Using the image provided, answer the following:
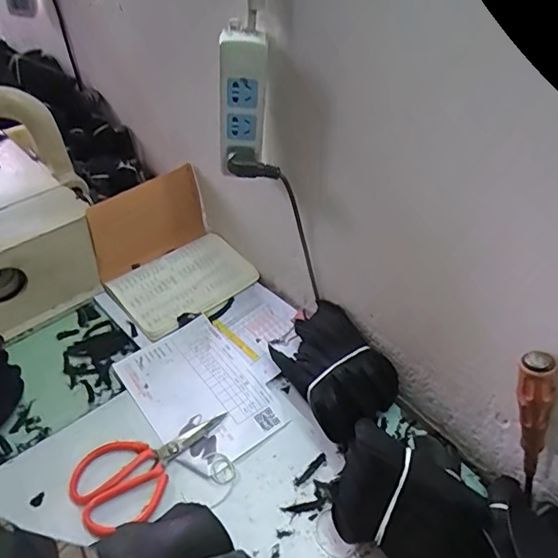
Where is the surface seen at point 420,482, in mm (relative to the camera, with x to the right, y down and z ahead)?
(149, 214, 529)

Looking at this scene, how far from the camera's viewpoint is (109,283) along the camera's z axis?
0.76 m

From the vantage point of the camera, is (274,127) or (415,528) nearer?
(415,528)

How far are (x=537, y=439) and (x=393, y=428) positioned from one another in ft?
0.61

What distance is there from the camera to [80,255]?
0.70 meters

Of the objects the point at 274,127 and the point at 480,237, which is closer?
the point at 274,127

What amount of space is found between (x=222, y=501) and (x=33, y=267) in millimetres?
389

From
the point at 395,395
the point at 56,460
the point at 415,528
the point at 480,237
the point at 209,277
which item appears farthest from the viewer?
the point at 209,277

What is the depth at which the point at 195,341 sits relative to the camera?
702 millimetres

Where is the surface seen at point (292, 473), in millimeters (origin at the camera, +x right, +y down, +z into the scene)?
(16, 226, 587)

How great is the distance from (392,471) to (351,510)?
2.30 inches

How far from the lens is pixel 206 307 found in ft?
2.46

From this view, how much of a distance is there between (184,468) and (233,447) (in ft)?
0.20

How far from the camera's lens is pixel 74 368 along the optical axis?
0.68 metres

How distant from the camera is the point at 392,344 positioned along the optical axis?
2.026ft

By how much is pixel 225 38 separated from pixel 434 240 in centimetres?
37.8

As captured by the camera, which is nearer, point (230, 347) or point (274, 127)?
point (274, 127)

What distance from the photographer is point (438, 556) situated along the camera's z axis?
516 mm

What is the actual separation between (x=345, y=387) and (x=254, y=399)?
126mm

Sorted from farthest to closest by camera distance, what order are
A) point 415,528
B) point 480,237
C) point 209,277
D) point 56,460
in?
point 209,277
point 480,237
point 56,460
point 415,528

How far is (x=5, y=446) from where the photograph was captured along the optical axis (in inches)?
23.75

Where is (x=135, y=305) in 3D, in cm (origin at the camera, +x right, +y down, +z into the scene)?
(-21.1, 3.9, 73.8)

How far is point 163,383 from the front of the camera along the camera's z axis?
0.66m
